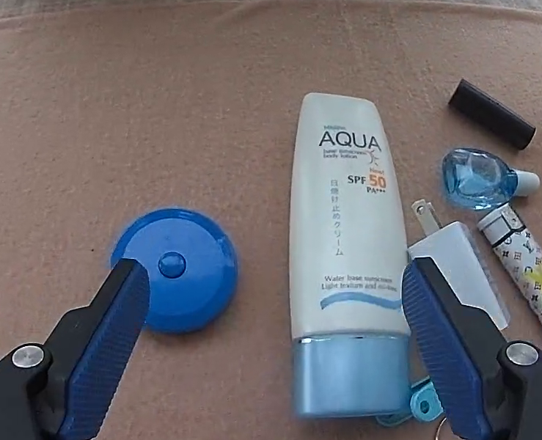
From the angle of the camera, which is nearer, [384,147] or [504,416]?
[504,416]

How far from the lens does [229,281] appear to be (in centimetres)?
16.8

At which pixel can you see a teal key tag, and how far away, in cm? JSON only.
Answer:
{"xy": [416, 404], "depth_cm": 14.0}

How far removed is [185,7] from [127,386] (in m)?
0.203

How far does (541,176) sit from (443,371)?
0.594ft

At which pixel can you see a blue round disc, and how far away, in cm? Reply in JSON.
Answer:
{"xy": [177, 270], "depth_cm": 16.6}

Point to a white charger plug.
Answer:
(456, 268)

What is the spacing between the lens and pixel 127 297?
10.1 centimetres

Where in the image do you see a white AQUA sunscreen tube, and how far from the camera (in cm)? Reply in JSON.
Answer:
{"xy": [348, 239], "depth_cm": 16.4}

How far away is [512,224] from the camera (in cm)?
19.3

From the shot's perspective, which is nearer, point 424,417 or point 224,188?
point 424,417

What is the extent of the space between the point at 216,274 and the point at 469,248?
9.5 cm

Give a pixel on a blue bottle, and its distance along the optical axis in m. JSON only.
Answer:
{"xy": [478, 178], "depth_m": 0.194}

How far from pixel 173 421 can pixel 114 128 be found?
0.133 meters

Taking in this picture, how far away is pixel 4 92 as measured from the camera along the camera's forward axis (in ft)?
0.669

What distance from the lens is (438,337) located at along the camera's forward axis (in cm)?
9.1

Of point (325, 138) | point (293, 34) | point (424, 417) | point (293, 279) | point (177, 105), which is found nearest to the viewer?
point (424, 417)

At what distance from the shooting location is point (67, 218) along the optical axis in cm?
18.2

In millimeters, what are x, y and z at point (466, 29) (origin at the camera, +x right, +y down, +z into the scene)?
(131, -122, 259)

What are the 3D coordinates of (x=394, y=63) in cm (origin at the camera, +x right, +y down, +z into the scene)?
(7.0, -8.7, 23.8)

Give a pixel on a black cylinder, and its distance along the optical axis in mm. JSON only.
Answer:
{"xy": [491, 114], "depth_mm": 216}

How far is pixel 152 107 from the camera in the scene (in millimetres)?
209

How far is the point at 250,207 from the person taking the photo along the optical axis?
0.194 meters
